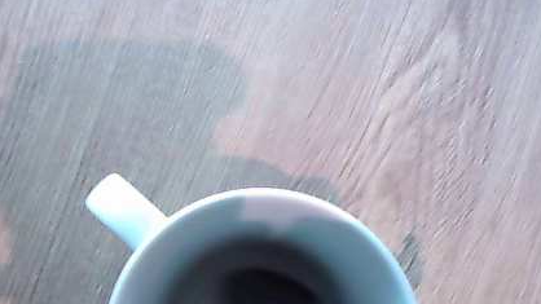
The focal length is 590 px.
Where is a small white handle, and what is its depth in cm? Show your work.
Pixel: (117, 203)
Edges: (110, 227), (140, 193)
Span in the image = sqrt((140 - 110)**2 + (227 - 193)**2) = 45 px
True span ~ 1.3 cm
Distance = focal length * true span / span in the image = 590 * 1.3 / 45 = 17.0 cm
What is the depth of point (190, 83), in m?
0.245
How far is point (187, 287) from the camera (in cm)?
20.1
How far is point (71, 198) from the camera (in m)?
0.237
